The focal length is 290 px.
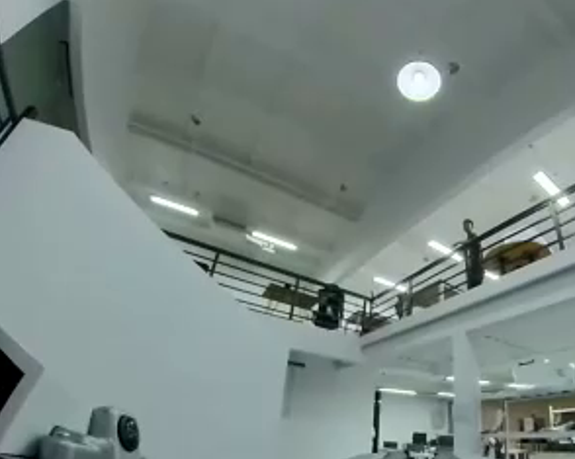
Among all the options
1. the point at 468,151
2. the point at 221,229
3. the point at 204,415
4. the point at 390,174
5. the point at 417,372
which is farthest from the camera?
the point at 221,229

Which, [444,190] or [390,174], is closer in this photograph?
[444,190]

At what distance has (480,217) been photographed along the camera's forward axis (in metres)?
5.453

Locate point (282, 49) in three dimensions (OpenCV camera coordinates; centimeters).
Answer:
(-24.8, -280.4, 478.3)

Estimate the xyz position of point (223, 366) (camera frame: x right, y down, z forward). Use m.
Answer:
(-0.678, 1.253, 2.811)

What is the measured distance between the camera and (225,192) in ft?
24.426

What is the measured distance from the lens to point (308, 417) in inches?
189.30

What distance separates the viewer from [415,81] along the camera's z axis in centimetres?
327.2

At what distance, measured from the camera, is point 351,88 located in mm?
4879

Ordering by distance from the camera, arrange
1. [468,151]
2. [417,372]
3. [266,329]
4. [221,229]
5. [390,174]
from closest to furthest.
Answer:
[266,329], [468,151], [417,372], [390,174], [221,229]

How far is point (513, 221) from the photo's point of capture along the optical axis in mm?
2810

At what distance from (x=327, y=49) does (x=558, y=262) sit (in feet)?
14.437

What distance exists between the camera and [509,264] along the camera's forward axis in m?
2.928

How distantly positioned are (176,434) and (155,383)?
475 millimetres

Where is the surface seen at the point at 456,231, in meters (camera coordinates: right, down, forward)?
(3.698, -0.109, 5.995)

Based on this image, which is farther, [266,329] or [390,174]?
[390,174]

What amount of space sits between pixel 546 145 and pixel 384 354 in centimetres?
455.9

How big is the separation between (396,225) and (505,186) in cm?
229.1

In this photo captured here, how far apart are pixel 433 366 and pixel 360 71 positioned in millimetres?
5483

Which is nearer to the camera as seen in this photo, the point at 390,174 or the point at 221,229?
the point at 390,174

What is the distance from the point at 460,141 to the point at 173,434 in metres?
5.292

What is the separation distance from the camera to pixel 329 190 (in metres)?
6.669

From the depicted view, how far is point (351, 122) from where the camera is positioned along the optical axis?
5325 millimetres
